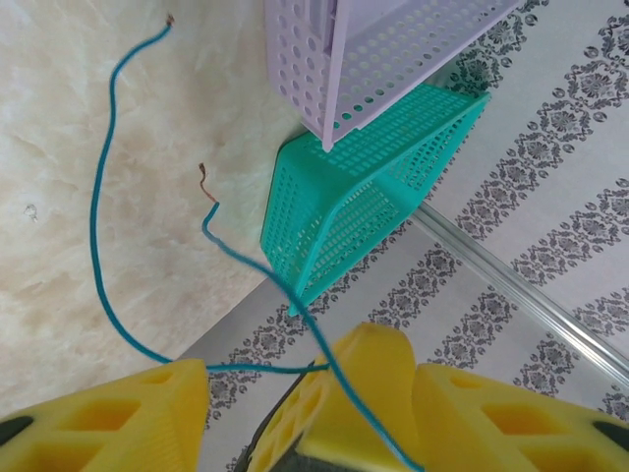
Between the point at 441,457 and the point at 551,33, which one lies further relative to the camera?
the point at 551,33

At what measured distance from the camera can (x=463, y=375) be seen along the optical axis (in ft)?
0.273

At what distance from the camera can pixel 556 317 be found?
72.7cm

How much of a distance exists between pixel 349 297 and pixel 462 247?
256 millimetres

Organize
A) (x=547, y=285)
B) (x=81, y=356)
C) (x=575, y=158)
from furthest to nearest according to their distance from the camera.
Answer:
(x=547, y=285), (x=575, y=158), (x=81, y=356)

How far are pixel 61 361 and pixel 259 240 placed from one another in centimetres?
27.4

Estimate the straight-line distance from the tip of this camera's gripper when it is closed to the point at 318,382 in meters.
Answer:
0.020

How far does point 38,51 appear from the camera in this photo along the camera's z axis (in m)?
0.187

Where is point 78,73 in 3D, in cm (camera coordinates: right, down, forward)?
(-12.5, -9.0, 20.8)

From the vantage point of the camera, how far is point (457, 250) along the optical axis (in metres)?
0.798

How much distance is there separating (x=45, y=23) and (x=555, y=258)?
0.743 meters

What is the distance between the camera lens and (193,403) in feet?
0.273

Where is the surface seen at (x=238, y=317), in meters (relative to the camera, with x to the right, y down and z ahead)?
(-0.132, 0.148, 0.736)

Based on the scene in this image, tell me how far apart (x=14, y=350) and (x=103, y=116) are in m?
0.221

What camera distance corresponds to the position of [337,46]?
22.4cm

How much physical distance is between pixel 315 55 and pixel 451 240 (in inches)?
24.86

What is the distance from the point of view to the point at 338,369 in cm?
10.6

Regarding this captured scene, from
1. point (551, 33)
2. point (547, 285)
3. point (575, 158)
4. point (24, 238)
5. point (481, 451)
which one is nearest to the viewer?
point (481, 451)

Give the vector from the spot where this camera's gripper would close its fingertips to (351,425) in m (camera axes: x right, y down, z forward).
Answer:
(0.010, 0.013, 0.003)

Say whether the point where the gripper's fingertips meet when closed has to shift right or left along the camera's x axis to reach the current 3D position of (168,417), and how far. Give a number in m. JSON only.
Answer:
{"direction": "left", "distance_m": 0.026}

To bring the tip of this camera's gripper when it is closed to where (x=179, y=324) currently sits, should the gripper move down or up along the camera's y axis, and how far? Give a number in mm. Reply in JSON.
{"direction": "down", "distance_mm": 86}

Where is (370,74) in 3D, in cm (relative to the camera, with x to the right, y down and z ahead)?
(5.6, -15.0, 35.0)

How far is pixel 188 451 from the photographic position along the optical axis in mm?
80

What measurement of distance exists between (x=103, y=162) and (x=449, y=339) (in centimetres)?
66.7

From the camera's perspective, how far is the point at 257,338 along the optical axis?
72.1cm

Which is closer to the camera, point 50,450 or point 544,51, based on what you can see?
point 50,450

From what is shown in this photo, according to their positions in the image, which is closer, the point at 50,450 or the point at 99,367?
the point at 50,450
